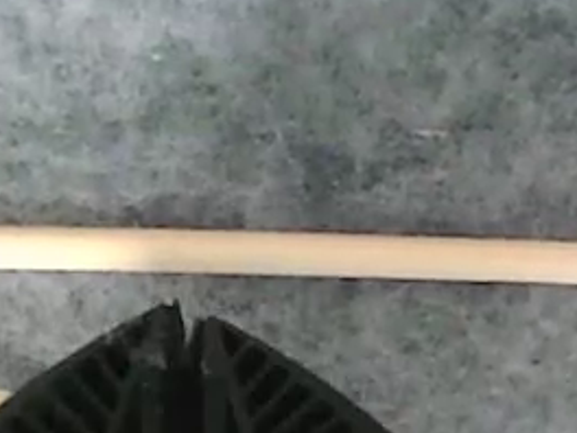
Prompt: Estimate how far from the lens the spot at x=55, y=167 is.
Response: 12.7 cm

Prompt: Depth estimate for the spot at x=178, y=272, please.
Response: 12.8 cm

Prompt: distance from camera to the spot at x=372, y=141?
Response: 12.8 cm

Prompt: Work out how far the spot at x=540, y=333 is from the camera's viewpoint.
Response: 13.5 cm

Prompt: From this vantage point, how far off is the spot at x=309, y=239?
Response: 12.7 cm

